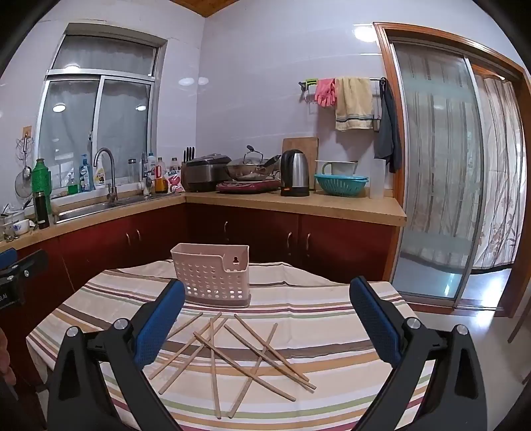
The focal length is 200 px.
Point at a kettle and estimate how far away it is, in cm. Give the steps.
Position in the image: (294, 163)
Edges: (280, 173), (308, 172)
Apparent span = sqrt((308 - 280)^2 + (173 - 172)^2) = 28 px
Physical span ≈ 13.7 cm
Depth = focal length * physical span / apparent span = 200 * 13.7 / 28 = 97.9 cm
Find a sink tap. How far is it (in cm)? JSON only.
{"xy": [113, 195], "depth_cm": 107.0}
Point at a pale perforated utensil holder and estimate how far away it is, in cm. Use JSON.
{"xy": [214, 273], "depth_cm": 44.2}
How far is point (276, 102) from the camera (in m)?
1.29
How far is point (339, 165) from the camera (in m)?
1.02
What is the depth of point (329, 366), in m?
0.29
